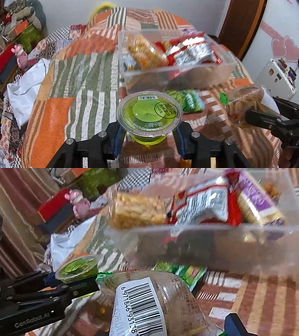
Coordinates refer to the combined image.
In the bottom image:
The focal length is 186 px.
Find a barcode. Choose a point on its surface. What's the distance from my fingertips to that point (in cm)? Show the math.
Where the fingertips would meet: pixel (177, 323), depth: about 12.9 cm
Barcode: pixel (152, 315), depth: about 8.8 cm
Forward = object depth - fingertip depth = 8.8 - 12.9 = -4.1 cm
Right of the fingertips: about -1.3 cm
Down from the fingertips: about -1.5 cm
Distance = sqrt(forward^2 + right^2 + down^2) = sqrt((-4.1)^2 + (-1.3)^2 + (-1.5)^2) = 4.6 cm
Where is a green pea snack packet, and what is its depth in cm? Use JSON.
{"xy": [185, 272], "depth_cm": 22.4}
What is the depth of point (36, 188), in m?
1.29
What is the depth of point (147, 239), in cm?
22.8
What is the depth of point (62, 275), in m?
0.18
